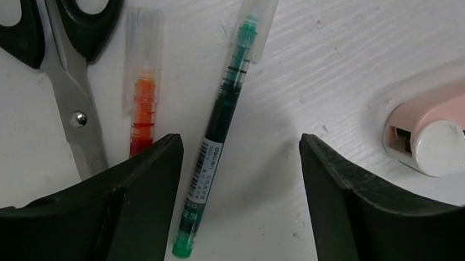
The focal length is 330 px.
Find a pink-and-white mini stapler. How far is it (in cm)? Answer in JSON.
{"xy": [451, 129], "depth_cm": 14.2}
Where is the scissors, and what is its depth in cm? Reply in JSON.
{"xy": [55, 39], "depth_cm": 13.4}
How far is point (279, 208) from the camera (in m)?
0.164
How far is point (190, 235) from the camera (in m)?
0.152
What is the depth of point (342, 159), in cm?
10.8
